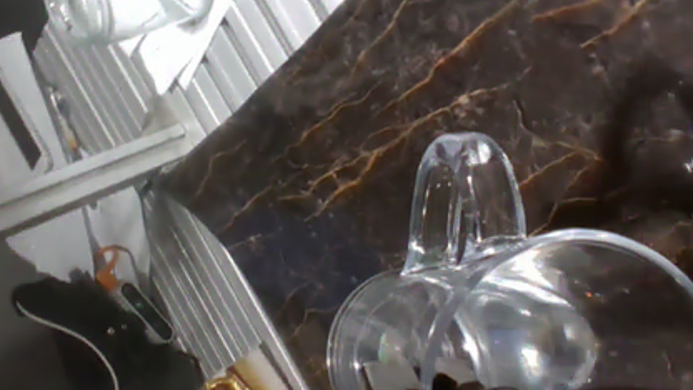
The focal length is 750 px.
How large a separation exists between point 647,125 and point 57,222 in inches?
26.59

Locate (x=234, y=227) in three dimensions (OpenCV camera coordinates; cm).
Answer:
(-9.2, 2.7, 61.3)

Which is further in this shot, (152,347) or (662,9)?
(152,347)

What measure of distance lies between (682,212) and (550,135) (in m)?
0.070

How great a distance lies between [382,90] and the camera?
44.9cm

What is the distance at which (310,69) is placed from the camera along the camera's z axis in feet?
1.567

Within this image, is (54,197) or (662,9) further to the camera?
(54,197)

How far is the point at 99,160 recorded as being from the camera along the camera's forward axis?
600mm

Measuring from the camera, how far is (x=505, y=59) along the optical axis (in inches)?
15.30

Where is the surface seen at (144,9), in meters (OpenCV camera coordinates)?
(-0.151, -0.139, 0.556)

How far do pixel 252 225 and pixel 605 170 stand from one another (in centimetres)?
29.6

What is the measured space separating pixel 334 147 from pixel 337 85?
0.046 metres

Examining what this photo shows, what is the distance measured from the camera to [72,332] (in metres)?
0.764

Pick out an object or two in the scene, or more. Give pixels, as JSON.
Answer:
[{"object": "tumbler", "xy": [525, 329]}]

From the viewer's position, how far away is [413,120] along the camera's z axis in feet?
1.454

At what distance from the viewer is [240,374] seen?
66.3 cm

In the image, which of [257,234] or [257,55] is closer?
[257,55]

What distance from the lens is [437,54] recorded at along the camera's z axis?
412mm
